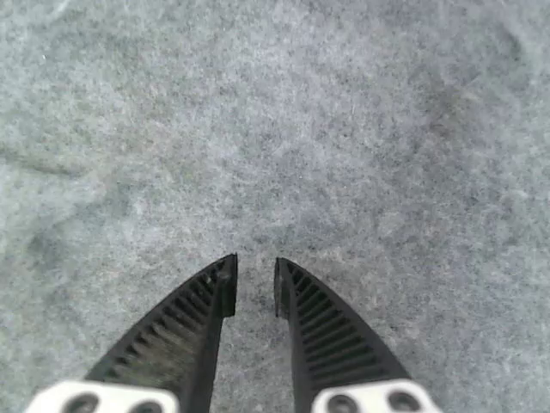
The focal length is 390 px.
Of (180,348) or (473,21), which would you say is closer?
(180,348)

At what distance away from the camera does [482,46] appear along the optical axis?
0.168 meters

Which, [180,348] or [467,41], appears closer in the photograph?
[180,348]

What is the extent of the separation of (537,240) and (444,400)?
3.00 inches

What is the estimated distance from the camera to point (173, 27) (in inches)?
6.19

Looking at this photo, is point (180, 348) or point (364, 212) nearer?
point (180, 348)

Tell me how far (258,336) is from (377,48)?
128 millimetres

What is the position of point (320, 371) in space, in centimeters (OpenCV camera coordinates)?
(0.9, 3.8, 9.0)

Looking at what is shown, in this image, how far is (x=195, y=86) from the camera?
156mm

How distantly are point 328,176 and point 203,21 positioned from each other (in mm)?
81

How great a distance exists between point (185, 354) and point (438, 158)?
0.419 feet

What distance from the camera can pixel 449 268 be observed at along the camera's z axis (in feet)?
0.521

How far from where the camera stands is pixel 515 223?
16.3 cm

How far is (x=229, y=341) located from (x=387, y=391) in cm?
8.1

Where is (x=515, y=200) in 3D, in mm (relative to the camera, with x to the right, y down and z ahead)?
(98, -3, 164)

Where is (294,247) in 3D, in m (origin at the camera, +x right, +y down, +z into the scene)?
(0.005, 0.016, 0.154)

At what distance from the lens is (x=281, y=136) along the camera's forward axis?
15.8 centimetres

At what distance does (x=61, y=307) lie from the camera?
142 millimetres

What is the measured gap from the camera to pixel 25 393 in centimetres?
13.4

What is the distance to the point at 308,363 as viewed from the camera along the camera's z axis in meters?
0.092

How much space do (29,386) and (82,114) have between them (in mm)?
101
